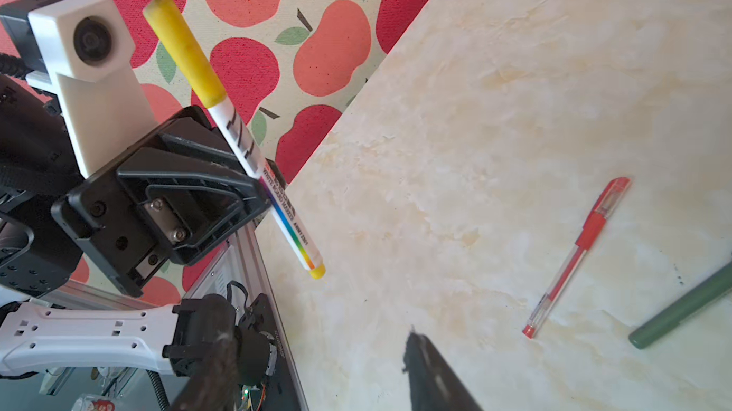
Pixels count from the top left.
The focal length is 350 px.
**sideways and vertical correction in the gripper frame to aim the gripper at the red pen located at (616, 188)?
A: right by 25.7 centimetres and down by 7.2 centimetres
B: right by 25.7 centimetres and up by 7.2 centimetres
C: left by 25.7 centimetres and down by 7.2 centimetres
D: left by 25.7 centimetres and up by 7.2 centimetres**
A

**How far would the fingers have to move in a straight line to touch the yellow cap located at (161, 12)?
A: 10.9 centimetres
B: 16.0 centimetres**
A

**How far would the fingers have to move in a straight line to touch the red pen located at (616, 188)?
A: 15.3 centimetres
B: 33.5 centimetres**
B

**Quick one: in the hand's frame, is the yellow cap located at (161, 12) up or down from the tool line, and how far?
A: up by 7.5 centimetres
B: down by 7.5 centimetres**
A

